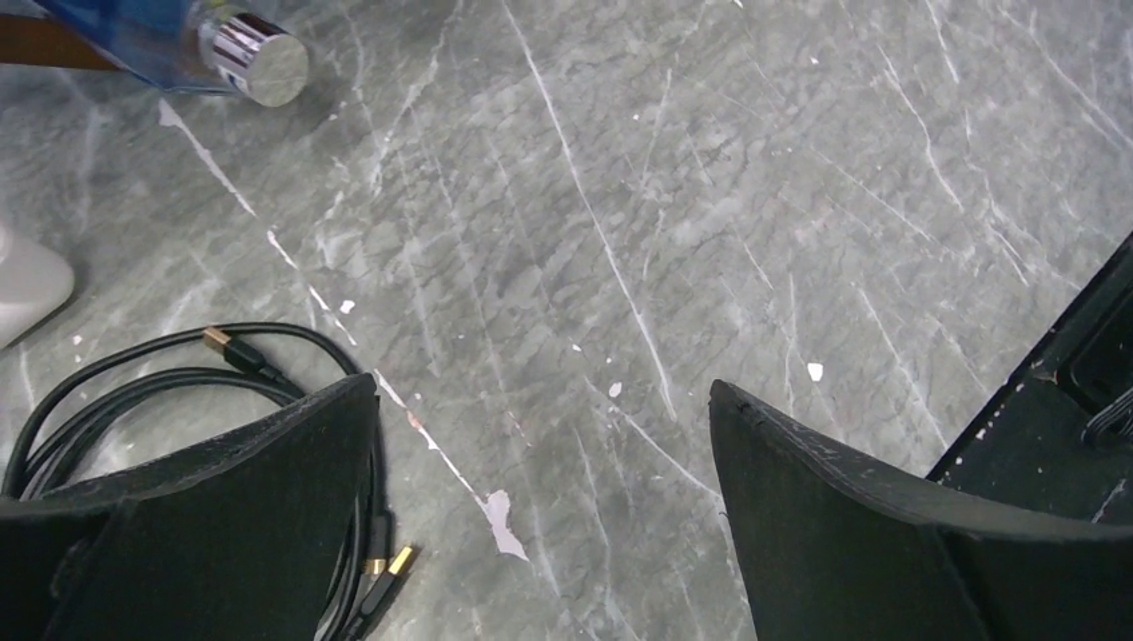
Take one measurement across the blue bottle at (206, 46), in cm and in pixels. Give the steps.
Actual size ≈ 10.8 cm
Edge pixels: (66, 25), (308, 62)
Size in the image = sqrt((308 - 66)^2 + (62 - 25)^2) = 245 px
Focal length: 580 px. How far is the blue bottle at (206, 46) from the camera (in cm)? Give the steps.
Depth = focal length * actual size / size in the image = 580 * 10.8 / 245 = 25.6 cm
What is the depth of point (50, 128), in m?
0.319
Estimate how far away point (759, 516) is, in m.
0.111
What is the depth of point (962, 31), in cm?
40.2
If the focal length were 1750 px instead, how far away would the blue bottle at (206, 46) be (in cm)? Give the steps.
Depth = focal length * actual size / size in the image = 1750 * 10.8 / 245 = 77.1 cm
